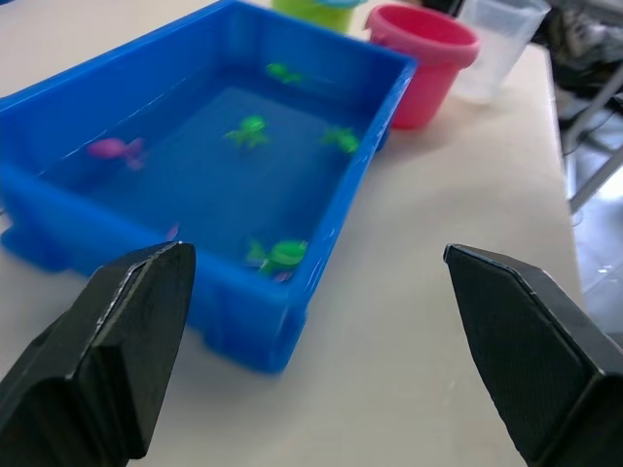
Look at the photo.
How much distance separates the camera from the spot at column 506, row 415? 7.5 centimetres
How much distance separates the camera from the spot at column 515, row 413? 7.2 centimetres
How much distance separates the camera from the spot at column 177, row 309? 8.8 centimetres
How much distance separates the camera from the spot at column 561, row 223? 35.8 centimetres
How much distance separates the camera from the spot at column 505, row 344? 7.4 centimetres
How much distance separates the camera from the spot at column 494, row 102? 51.7 centimetres
